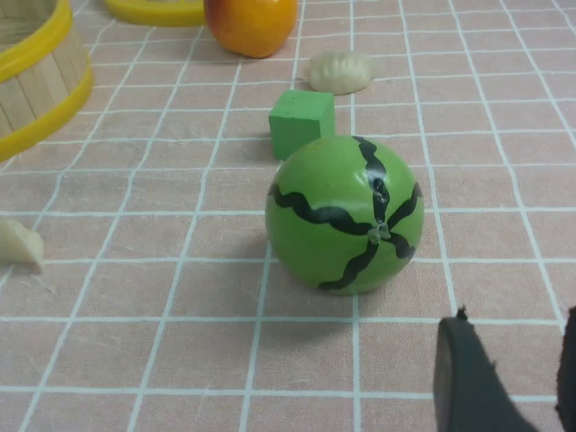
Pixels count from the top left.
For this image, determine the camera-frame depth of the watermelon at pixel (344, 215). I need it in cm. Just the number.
22.6

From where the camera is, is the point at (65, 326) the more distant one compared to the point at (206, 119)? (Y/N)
N

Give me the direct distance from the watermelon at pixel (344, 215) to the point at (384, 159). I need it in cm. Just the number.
3.5

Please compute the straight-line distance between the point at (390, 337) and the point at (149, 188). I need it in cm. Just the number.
18.7

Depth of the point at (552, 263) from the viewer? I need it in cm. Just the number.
27.9

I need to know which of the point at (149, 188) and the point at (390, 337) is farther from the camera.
point at (149, 188)

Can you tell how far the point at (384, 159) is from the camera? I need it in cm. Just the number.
24.2

